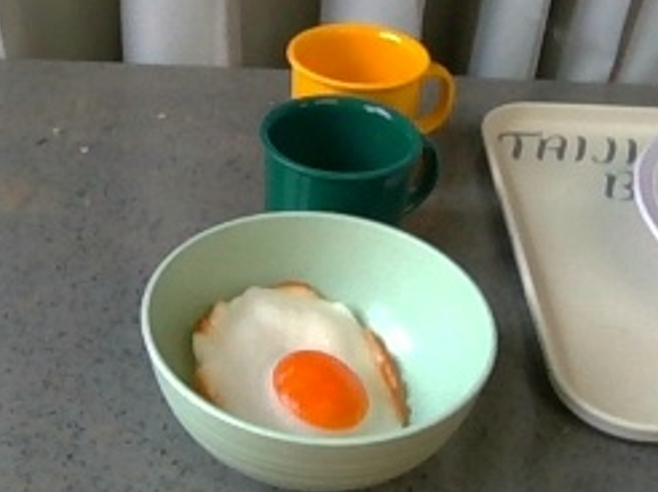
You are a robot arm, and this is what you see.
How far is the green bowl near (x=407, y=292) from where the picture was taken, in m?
Somewhere near 0.442 metres.
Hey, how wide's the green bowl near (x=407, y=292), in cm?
About 12.5 centimetres, judging by the image.
